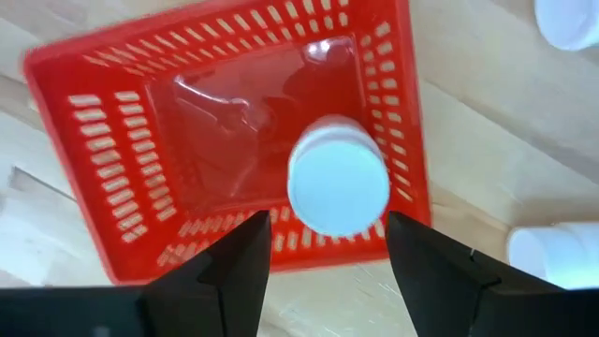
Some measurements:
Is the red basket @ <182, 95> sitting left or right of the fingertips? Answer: Left, as far as I can tell.
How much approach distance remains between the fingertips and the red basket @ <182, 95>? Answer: Roughly 8.1 centimeters ahead of the tips.
